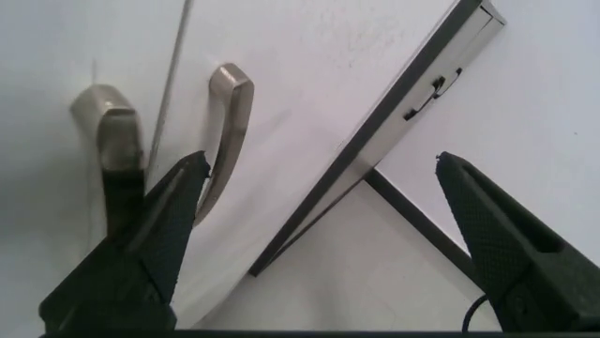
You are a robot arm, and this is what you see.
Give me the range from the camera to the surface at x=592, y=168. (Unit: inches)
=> The camera sees the surface at x=592, y=168 at a depth of 32.6 inches.
